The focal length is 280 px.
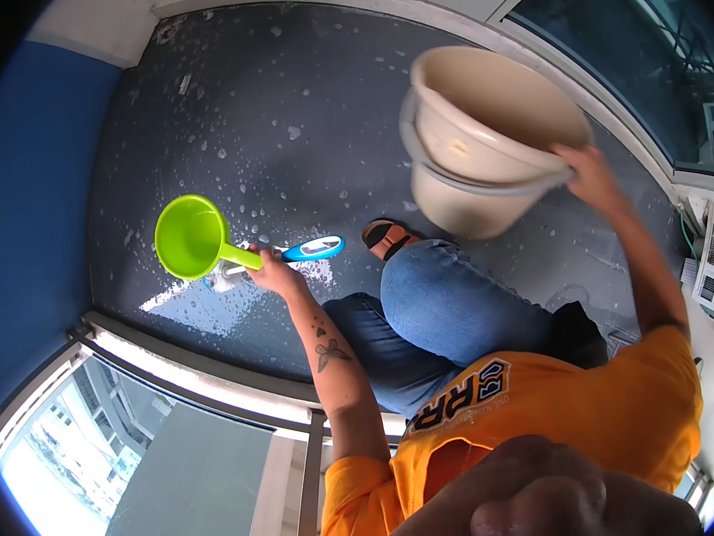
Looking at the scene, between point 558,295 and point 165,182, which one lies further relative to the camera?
point 558,295

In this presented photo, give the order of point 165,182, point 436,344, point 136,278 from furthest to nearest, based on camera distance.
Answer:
point 136,278, point 165,182, point 436,344

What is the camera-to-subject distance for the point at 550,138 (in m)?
0.374

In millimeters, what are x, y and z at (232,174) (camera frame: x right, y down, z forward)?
(-345, -256, 669)

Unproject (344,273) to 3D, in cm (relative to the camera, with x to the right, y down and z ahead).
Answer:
(-3.4, 1.5, 74.2)

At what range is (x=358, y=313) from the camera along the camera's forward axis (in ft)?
1.577

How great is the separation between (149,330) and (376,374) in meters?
0.899

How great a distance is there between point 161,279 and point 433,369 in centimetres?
85.1

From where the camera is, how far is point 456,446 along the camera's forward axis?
17.6 centimetres

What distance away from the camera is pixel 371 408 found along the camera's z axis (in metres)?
0.384

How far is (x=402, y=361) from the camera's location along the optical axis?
1.506ft

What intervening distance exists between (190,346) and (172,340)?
0.302 ft

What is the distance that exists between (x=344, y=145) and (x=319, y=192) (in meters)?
0.139

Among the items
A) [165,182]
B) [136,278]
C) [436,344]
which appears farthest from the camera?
[136,278]

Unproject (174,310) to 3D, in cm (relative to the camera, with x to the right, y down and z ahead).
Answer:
(-61.7, 13.6, 77.1)

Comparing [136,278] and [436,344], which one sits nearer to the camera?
[436,344]

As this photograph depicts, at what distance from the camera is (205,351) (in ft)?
2.667

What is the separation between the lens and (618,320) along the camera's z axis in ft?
2.737

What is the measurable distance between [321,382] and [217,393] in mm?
497

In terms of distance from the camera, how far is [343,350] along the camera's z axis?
0.418 meters

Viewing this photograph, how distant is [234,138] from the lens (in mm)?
644

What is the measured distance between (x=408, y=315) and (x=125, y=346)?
0.976 meters
